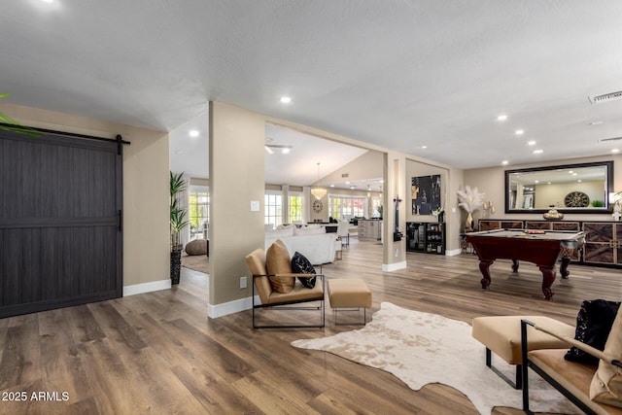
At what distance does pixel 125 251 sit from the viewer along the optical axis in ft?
14.4

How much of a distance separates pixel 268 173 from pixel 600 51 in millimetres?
9286

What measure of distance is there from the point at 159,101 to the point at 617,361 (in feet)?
14.1

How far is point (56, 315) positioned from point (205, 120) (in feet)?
13.2

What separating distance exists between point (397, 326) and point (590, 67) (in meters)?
3.06

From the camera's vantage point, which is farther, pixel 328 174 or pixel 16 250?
pixel 328 174

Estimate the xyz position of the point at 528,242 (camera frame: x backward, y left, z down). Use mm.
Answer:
(-4340, -3211, 517)

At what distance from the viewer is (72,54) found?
2451 millimetres

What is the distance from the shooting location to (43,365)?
237cm

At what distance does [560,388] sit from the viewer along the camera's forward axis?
5.10ft

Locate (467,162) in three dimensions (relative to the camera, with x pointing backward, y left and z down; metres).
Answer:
(-7.89, -4.22, -1.20)

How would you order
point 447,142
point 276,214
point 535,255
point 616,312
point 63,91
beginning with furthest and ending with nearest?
point 276,214 → point 447,142 → point 535,255 → point 63,91 → point 616,312

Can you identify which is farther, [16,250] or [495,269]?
[495,269]

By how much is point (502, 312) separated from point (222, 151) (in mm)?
3985

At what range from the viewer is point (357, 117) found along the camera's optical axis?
412 centimetres

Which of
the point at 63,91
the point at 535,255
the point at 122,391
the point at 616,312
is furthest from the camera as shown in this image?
the point at 535,255

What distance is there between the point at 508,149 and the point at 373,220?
6.93m

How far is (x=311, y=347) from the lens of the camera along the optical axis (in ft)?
8.77

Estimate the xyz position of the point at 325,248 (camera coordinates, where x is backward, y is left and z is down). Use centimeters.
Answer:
(-677, -33, 94)

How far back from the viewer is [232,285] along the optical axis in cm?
363

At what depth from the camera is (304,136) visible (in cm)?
864

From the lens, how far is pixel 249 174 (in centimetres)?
383

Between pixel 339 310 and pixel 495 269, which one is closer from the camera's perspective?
pixel 339 310
